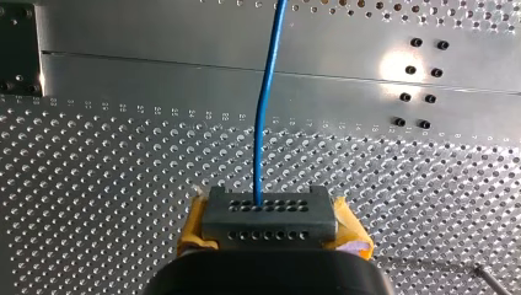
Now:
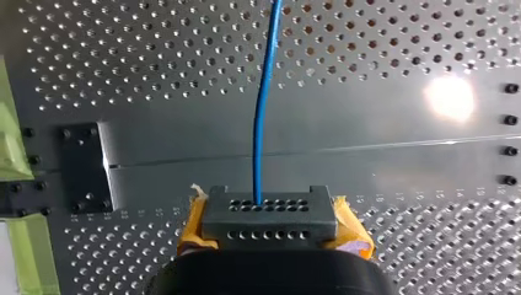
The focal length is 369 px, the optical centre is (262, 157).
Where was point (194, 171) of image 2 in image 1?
[127, 70]
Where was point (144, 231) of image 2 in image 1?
[72, 121]
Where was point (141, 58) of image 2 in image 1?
out of view
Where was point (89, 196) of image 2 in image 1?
[18, 77]
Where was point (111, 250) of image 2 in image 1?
[37, 134]
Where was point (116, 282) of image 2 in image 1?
[39, 165]
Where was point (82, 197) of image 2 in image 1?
[12, 78]
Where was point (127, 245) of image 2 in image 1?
[54, 131]
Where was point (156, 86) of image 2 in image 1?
out of view
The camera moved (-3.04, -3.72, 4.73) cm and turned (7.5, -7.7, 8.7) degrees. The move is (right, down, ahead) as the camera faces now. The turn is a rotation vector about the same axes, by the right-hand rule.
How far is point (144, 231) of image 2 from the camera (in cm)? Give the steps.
In image 1: (72, 121)
Lens distortion: small
Without the rotation = (72, 121) rotated by (-7.5, 7.7, -8.7) degrees = (131, 194)
Disparity in y = 194 − 231 = -37 px
Pixels from centre = 194 − 157 = 37 px
Depth = (focal length × move down − pixels from centre × move ahead) ÷ disparity = (369 × (-3.72) − 37 × 4.73) ÷ (-37) = (-1372.68 − 175.01) ÷ (-37) = -1547.69 ÷ (-37) = 41.8 cm
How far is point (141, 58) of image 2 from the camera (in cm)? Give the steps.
In image 1: out of view, so can't triangulate
Depth ≈ 38.3 cm
